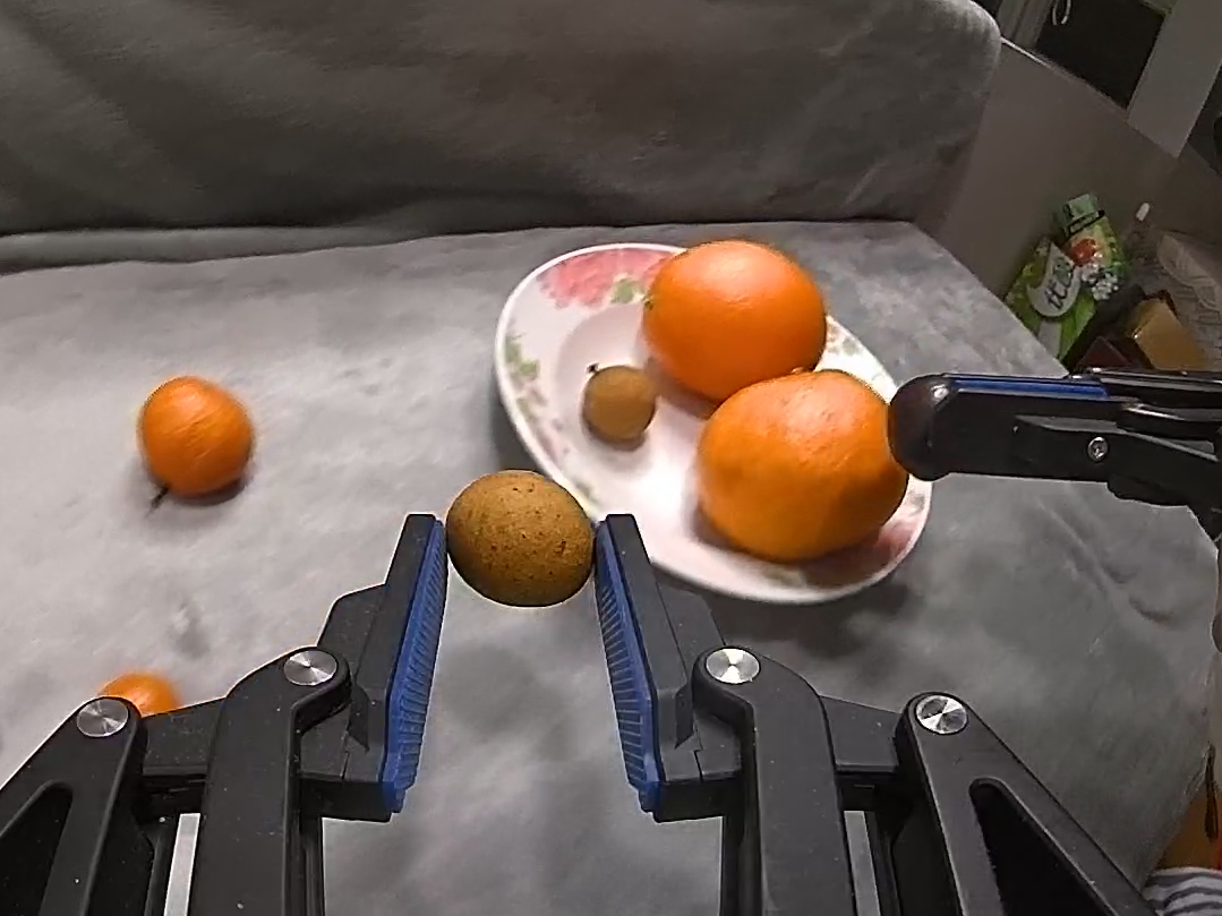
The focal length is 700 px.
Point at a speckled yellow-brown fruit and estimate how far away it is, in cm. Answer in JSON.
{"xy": [519, 536], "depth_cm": 11.5}
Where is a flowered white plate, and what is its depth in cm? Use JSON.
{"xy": [575, 311], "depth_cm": 28.2}
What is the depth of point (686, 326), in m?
0.256
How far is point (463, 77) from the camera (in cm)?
28.0
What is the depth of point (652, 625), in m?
0.089
